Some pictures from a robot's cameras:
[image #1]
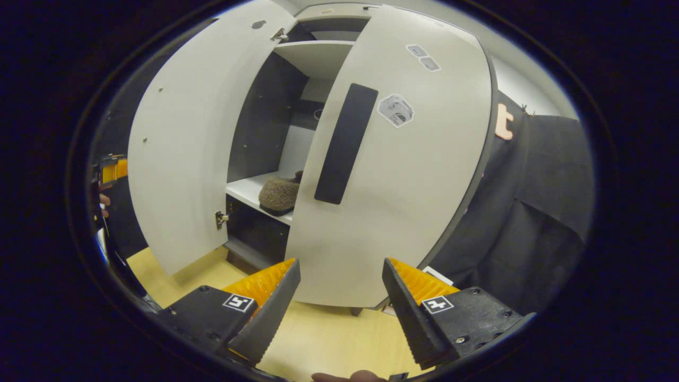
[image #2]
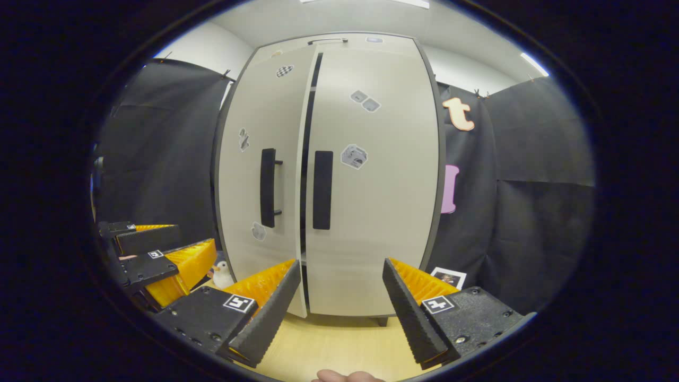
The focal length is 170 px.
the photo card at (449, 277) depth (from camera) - 54.2 cm
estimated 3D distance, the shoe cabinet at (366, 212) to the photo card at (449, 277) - 62.1 cm
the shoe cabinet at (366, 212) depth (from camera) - 28.4 cm
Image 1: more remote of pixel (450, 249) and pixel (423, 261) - pixel (450, 249)
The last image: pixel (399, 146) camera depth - 26.7 cm
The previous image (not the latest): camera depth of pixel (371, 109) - 16.0 cm
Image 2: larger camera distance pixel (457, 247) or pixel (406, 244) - pixel (457, 247)
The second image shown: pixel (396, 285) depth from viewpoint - 10.0 cm
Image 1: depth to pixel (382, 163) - 20.6 cm
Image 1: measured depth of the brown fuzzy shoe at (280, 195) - 30.8 cm
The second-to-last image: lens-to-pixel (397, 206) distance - 22.7 cm
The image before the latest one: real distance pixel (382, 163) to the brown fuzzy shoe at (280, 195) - 20.1 cm
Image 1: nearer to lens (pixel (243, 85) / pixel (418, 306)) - pixel (418, 306)
